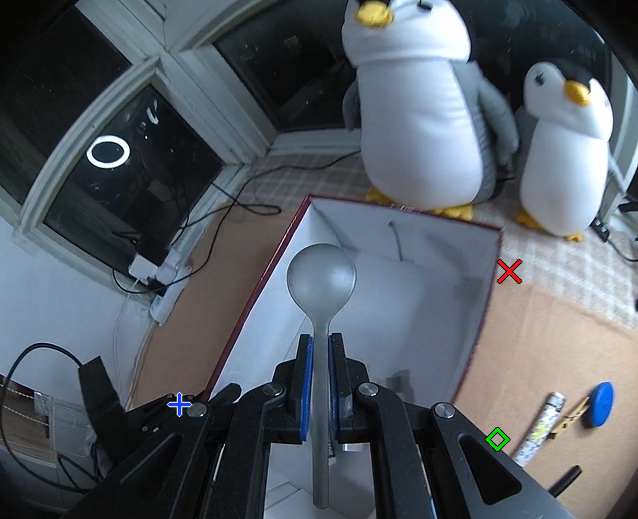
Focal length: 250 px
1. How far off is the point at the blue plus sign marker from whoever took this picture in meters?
Close to 0.194 m.
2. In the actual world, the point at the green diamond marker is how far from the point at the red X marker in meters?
About 0.183 m apart.
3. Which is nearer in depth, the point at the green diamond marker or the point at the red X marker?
I'd say the point at the green diamond marker.
